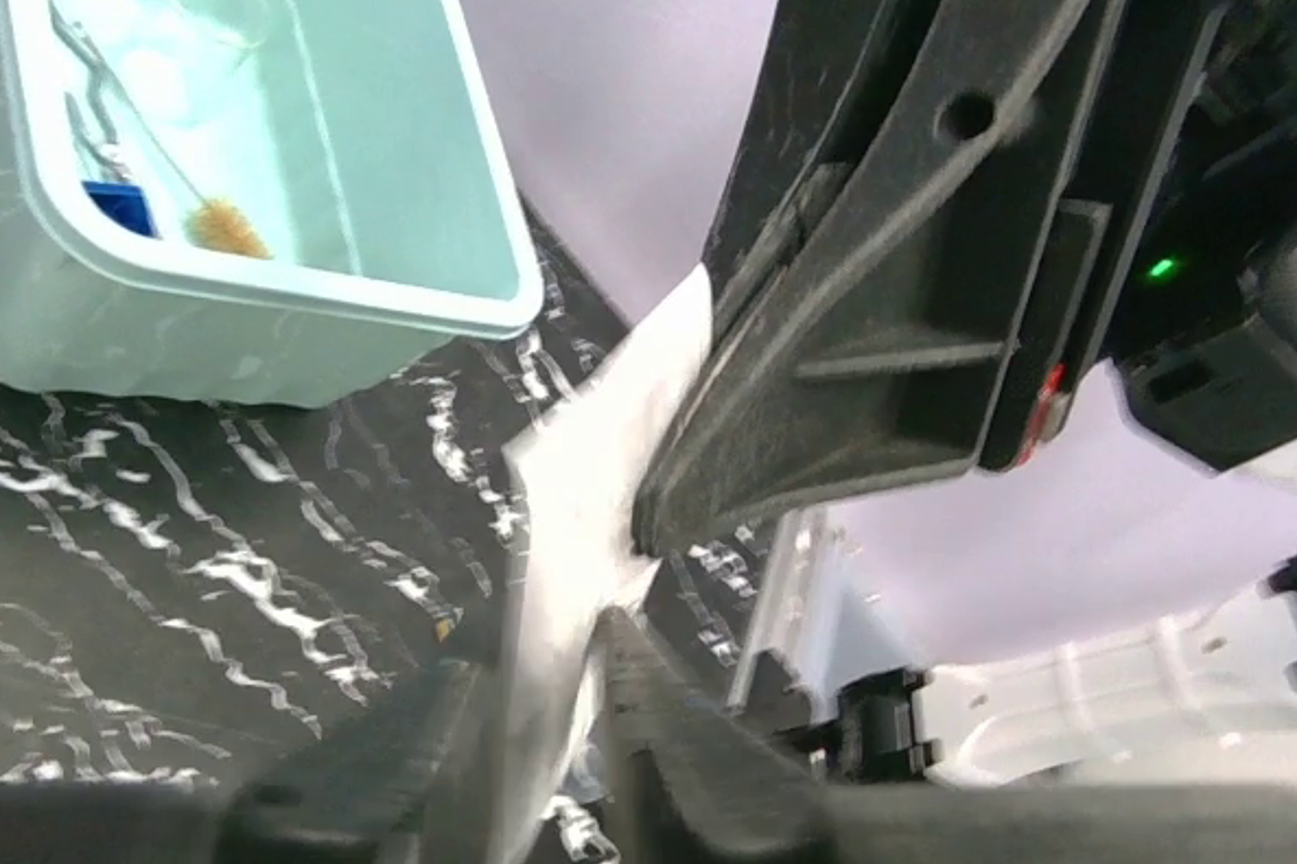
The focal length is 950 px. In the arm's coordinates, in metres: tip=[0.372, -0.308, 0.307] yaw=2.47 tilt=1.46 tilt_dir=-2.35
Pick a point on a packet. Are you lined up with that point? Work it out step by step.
Packet: at (591, 512)
Where the gripper would land if lowered vertically: (547, 609)
Error right in the picture ≈ -0.012 m (measured parallel to the ground, though from here the point appears right of the landing spot)
Error up in the picture ≈ 0.003 m
Picture right, in the arm's axes = (cos(yaw), sin(yaw)) = (cos(2.47), sin(2.47)) = (-0.783, 0.622)
Picture up, in the arm's axes = (-sin(yaw), cos(yaw)) = (-0.622, -0.783)
Move = error right * picture right + error up * picture up = -0.012 * (-0.783, 0.622) + 0.003 * (-0.622, -0.783) = (0.008, -0.010) m
Target = tip + move = (0.372, -0.308) + (0.008, -0.010) = (0.380, -0.318) m
Length of the move = sqrt(0.008^2 + (-0.010)^2) = 0.013 m
Lined up (within 0.02 m)? 0.013 < 0.02, so yes
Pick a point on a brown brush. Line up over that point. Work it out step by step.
Brown brush: at (226, 226)
Where the gripper would land if lowered vertically: (547, 609)
Error right in the picture ≈ 0.020 m (measured parallel to the ground, though from here the point appears left of the landing spot)
Error up in the picture ≈ 0.309 m
Picture right, in the arm's axes = (cos(yaw), sin(yaw)) = (cos(2.47), sin(2.47)) = (-0.783, 0.622)
Picture up, in the arm's axes = (-sin(yaw), cos(yaw)) = (-0.622, -0.783)
Move = error right * picture right + error up * picture up = 0.020 * (-0.783, 0.622) + 0.309 * (-0.622, -0.783) = (-0.208, -0.230) m
Target = tip + move = (0.372, -0.308) + (-0.208, -0.230) = (0.164, -0.538) m
Length of the move = sqrt((-0.208)^2 + (-0.230)^2) = 0.310 m
Lined up before the move (within 0.02 m)? 0.310 >= 0.02, so no
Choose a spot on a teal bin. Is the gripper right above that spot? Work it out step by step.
Teal bin: at (263, 327)
Where the gripper would land if lowered vertically: (547, 609)
Error right in the picture ≈ 0.017 m (measured parallel to the ground, though from here the point appears left of the landing spot)
Error up in the picture ≈ 0.183 m
Picture right, in the arm's axes = (cos(yaw), sin(yaw)) = (cos(2.47), sin(2.47)) = (-0.783, 0.622)
Picture up, in the arm's axes = (-sin(yaw), cos(yaw)) = (-0.622, -0.783)
Move = error right * picture right + error up * picture up = 0.017 * (-0.783, 0.622) + 0.183 * (-0.622, -0.783) = (-0.127, -0.133) m
Target = tip + move = (0.372, -0.308) + (-0.127, -0.133) = (0.245, -0.441) m
Length of the move = sqrt((-0.127)^2 + (-0.133)^2) = 0.184 m
Lined up (within 0.02 m)? 0.184 >= 0.02, so no
